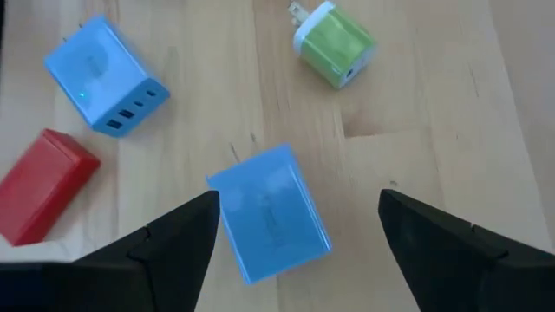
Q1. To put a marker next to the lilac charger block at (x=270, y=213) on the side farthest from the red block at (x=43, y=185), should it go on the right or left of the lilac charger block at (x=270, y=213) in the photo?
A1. Right.

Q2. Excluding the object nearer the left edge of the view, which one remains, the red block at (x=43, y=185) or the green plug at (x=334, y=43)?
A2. The green plug.

